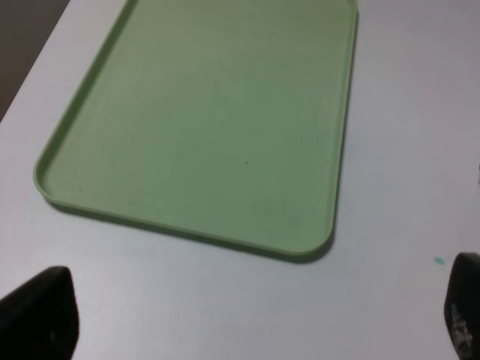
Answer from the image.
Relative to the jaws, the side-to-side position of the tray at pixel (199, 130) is 4.5 centimetres left.
